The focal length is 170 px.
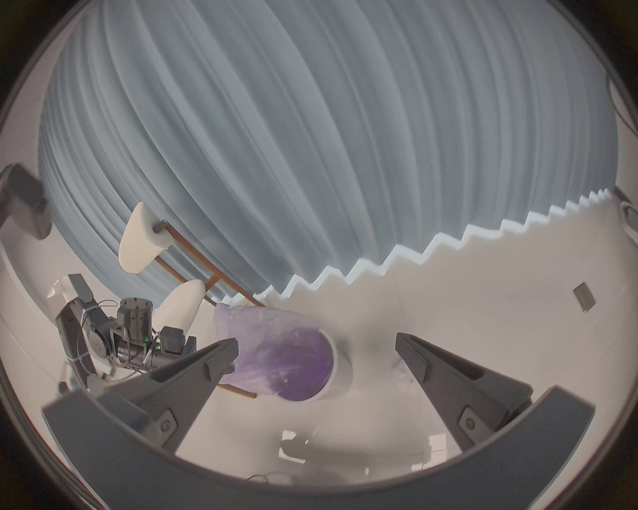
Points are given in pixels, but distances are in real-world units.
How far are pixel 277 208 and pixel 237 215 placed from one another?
0.20 metres

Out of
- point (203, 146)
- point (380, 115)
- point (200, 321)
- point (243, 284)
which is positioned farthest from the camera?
point (200, 321)

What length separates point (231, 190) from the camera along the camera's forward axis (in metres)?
0.68

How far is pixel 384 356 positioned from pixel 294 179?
68.2 cm

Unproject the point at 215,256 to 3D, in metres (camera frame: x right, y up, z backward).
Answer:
(-0.543, -0.001, -0.829)

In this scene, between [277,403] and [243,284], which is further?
[243,284]

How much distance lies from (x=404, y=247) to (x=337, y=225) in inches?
14.86

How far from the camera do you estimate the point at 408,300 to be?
2.058 ft

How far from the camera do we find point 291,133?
483mm

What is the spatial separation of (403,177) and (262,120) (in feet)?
1.61

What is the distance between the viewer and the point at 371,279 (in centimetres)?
78.2

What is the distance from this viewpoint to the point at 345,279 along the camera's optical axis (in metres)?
0.85

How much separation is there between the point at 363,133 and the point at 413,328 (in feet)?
2.28

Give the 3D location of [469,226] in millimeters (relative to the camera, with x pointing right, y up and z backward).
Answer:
(739, 145, -662)

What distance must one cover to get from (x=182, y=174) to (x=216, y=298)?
3.156 ft

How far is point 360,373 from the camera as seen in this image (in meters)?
0.53

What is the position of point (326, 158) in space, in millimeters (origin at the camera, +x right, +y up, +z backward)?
(31, 332, -535)

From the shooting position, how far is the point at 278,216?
696 mm

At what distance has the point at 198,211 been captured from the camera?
26.29 inches

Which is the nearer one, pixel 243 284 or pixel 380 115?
pixel 380 115

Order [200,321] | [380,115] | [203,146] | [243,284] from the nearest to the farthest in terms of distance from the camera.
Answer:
[380,115] → [203,146] → [243,284] → [200,321]

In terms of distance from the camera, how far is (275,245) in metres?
0.85

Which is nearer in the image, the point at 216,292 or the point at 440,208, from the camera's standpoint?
the point at 440,208
